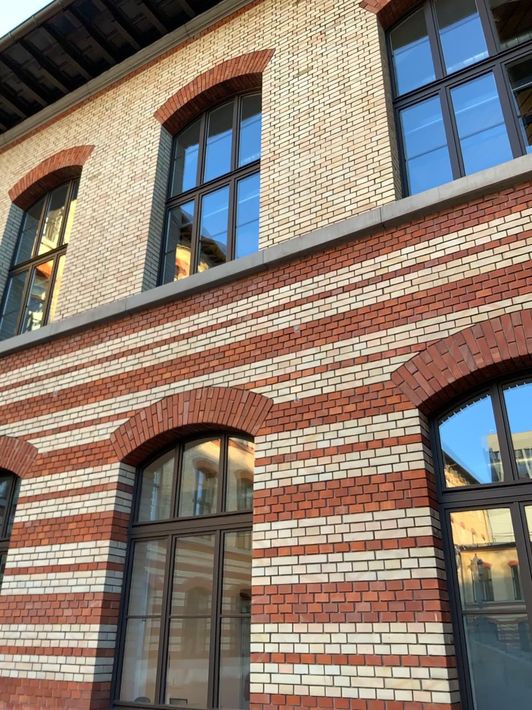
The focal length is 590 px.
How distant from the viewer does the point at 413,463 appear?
15.1 feet

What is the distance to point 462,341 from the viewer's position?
4820mm

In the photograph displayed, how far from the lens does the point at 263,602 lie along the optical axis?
488cm

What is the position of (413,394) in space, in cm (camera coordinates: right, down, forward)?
(121, 38, 484)

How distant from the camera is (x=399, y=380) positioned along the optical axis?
4.92 m

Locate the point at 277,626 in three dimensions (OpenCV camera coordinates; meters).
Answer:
(0.10, 2.21, 4.71)

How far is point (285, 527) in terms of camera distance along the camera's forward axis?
4.98 meters

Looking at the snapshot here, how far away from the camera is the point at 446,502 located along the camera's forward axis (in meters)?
4.60

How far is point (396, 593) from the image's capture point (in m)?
4.28

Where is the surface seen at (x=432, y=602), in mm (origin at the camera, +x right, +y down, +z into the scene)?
(1172, 1779, 4160)

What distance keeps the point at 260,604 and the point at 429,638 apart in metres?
1.43

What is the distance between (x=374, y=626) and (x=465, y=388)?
1941 millimetres

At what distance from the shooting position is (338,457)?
4.94 metres

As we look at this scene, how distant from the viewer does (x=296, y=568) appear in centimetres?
479
